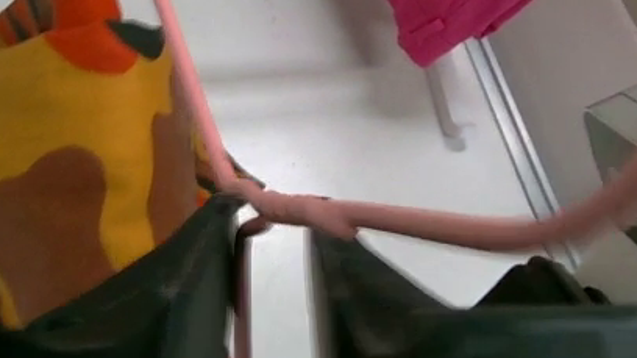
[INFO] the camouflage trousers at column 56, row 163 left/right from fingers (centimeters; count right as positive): -8.8
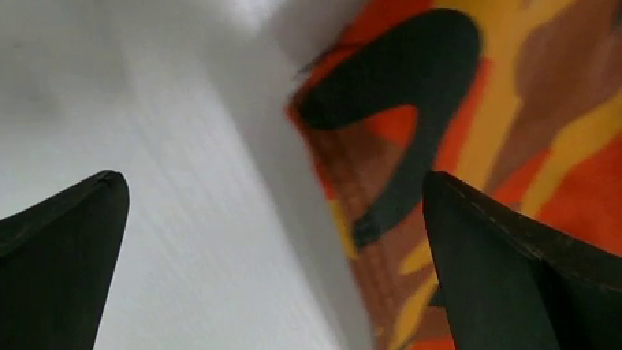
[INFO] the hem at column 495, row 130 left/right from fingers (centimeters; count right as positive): 9.0
